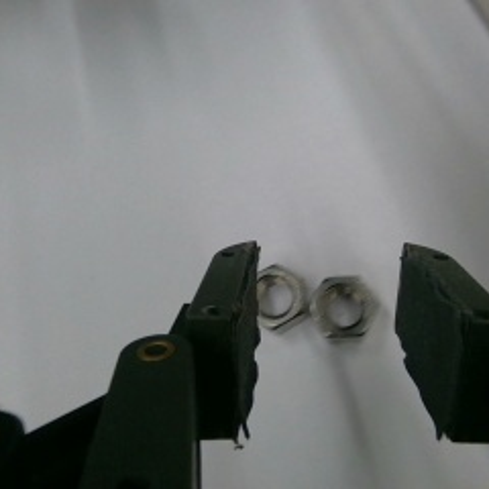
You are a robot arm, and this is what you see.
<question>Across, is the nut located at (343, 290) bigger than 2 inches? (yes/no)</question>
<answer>No</answer>
